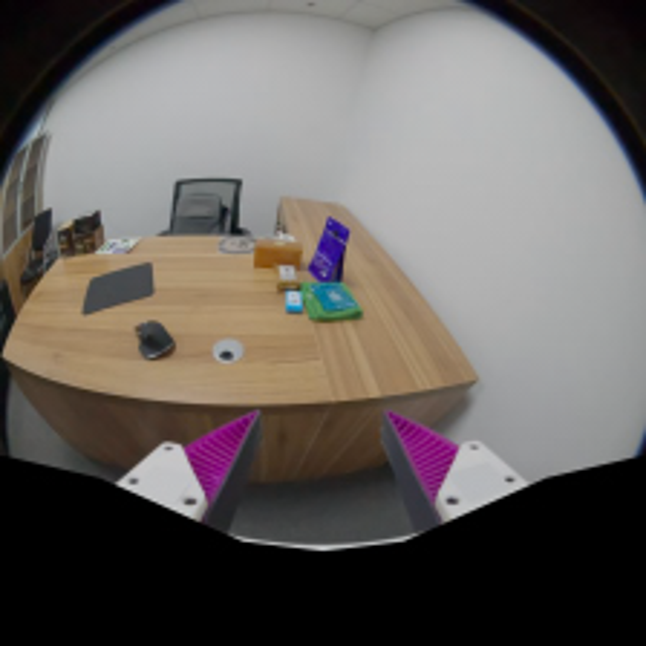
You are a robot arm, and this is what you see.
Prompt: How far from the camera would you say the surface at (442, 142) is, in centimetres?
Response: Approximately 72.7 cm

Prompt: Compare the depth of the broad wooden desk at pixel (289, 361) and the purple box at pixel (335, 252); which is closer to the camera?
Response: The broad wooden desk

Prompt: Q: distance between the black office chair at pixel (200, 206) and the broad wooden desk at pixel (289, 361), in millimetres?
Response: Approximately 1126 mm

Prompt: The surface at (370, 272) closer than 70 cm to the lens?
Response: No

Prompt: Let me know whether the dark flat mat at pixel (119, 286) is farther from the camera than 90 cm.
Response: No

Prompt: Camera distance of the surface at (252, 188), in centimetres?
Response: Approximately 179.0 cm

